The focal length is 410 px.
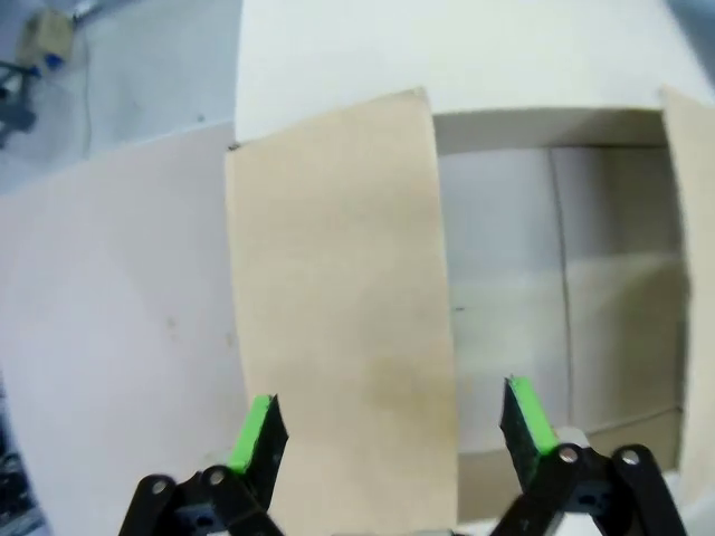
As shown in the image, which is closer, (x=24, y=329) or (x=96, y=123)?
(x=24, y=329)

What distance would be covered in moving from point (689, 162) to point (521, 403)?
15.9cm

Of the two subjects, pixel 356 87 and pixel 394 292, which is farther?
pixel 356 87

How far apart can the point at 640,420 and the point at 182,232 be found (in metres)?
0.451

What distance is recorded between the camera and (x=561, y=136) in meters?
0.269

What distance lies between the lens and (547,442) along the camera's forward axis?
0.316 feet

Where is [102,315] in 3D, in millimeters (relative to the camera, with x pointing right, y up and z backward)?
(-252, -41, -345)

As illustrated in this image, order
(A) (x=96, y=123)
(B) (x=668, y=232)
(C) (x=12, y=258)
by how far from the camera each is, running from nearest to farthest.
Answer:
(B) (x=668, y=232), (C) (x=12, y=258), (A) (x=96, y=123)

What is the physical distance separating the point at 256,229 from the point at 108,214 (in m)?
0.235

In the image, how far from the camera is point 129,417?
0.346 m

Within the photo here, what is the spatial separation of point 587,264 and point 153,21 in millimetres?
1786

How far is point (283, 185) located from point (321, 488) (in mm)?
159

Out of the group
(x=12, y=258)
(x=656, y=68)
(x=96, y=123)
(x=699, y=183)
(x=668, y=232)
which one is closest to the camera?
(x=699, y=183)

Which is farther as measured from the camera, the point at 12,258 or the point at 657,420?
the point at 12,258

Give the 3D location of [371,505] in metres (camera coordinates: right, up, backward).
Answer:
(0.007, -0.115, -0.179)

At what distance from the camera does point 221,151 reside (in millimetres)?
329

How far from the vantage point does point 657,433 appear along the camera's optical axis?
11.44 inches

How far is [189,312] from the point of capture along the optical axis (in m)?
0.334

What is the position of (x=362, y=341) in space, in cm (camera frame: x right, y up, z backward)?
(0.2, -2.9, -17.6)

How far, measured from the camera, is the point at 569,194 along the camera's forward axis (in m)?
0.297

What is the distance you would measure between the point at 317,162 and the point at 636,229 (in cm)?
28.1

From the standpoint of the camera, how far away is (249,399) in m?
0.219

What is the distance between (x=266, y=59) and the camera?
0.756 ft
